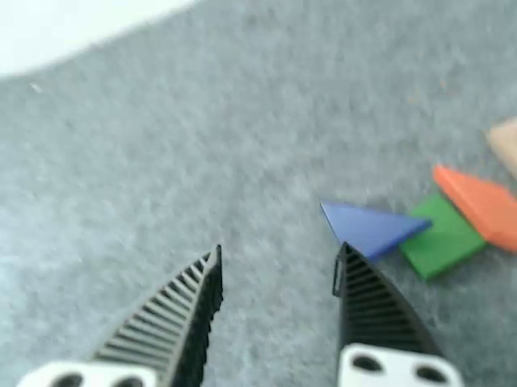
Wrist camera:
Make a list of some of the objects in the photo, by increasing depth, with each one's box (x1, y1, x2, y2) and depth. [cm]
- orange block: [433, 165, 517, 252], 19.0 cm
- green square block: [400, 194, 486, 279], 19.4 cm
- blue triangle block: [321, 202, 432, 261], 20.5 cm
- beige wooden block: [487, 118, 517, 179], 21.7 cm

